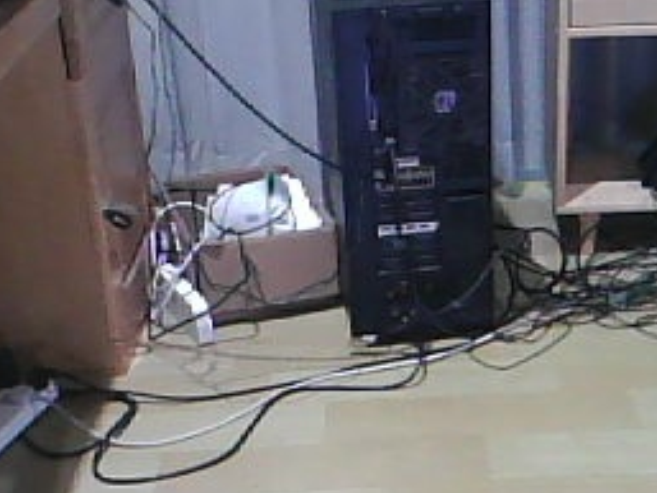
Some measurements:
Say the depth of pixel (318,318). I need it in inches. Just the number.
90
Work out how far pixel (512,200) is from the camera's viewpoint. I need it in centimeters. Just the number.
263
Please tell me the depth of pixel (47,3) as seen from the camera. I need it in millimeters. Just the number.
1774
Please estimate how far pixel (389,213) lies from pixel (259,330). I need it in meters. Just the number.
0.35
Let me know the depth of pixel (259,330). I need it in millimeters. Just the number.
2250
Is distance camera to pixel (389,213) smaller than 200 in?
yes
